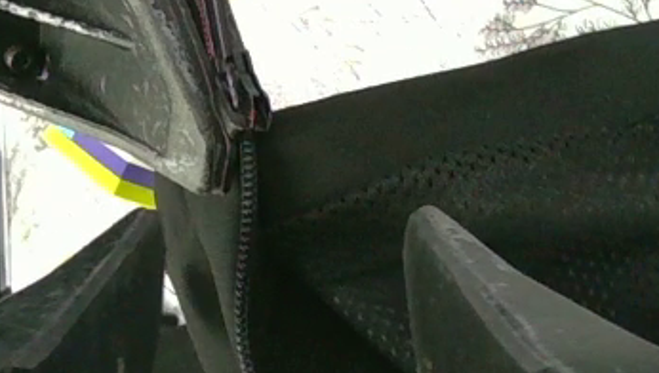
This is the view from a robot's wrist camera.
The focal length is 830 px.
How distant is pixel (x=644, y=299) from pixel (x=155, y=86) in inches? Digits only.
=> 4.3
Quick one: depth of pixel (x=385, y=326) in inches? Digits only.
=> 6.4
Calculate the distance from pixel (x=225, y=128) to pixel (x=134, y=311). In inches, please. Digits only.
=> 2.2
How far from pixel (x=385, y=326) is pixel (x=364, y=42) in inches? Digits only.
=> 9.1
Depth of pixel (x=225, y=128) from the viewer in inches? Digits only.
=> 6.4
